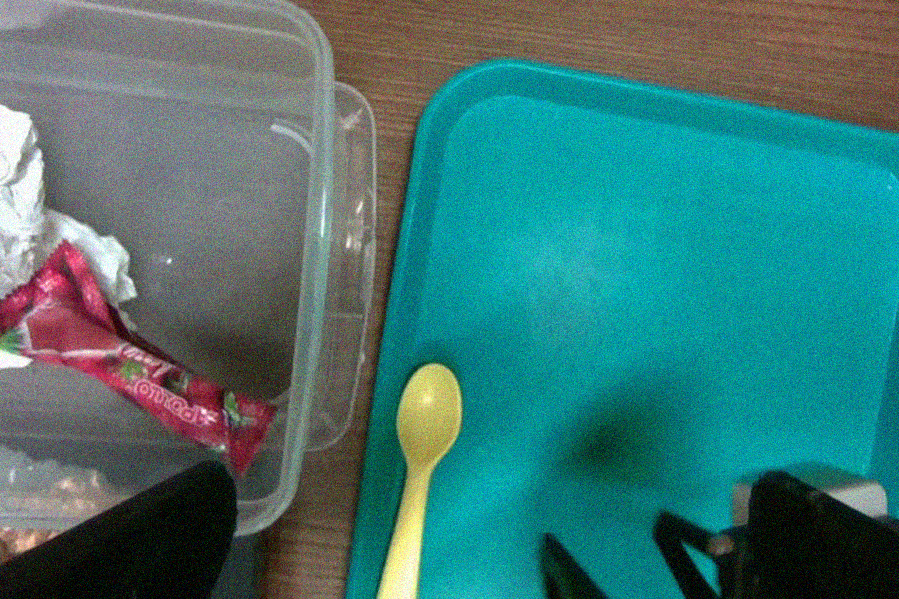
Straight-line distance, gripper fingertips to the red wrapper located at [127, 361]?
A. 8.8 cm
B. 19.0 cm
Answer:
B. 19.0 cm
